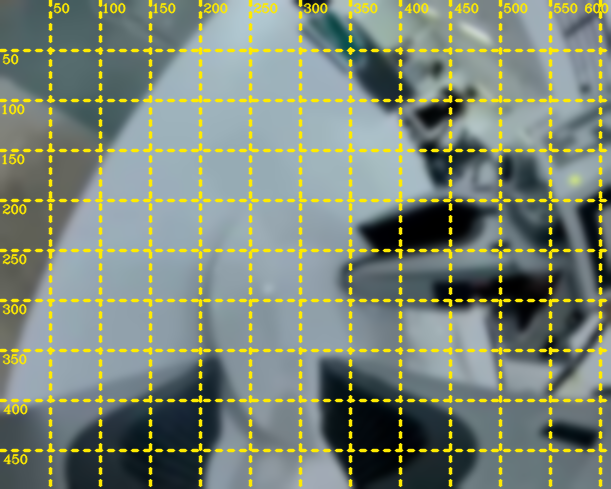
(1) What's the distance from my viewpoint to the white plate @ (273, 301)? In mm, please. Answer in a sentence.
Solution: In camera coordinates, the white plate @ (273, 301) has a depth of 144mm.
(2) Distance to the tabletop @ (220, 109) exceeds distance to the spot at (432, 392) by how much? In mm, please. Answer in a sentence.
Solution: From the camera, the tabletop @ (220, 109) is more distant than the spot at (432, 392) by 112mm.
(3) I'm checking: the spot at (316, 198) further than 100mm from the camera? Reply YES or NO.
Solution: YES.
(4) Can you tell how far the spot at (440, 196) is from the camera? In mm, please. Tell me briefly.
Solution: The spot at (440, 196) appears at a camera distance of 183mm.
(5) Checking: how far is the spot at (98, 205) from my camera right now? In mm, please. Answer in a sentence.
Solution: The distance between the camera and the spot at (98, 205) comes out to 97mm.
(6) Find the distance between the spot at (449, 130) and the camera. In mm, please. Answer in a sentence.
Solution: The distance between the lens and the spot at (449, 130) is 2884mm.
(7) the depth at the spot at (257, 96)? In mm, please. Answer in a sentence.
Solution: The estimated depth of the spot at (257, 96) from the camera is 237mm.
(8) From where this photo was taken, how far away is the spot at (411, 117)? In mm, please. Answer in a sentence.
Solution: Relative to the camera, the spot at (411, 117) sits at a depth of 3199mm.
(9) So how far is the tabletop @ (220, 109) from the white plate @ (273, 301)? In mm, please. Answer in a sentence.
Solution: Between the tabletop @ (220, 109) and the white plate @ (273, 301), the distance is 155mm.
